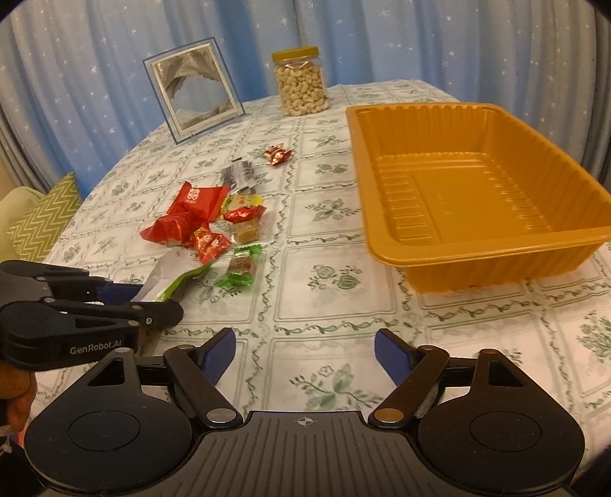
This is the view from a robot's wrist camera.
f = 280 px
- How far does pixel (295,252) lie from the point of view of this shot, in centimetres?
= 24.0
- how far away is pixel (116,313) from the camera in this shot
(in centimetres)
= 14.4
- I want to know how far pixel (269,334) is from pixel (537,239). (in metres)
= 0.177
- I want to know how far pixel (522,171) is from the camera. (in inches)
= 9.2
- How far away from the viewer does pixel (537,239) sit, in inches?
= 4.6
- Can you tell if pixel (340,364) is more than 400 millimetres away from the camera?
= no
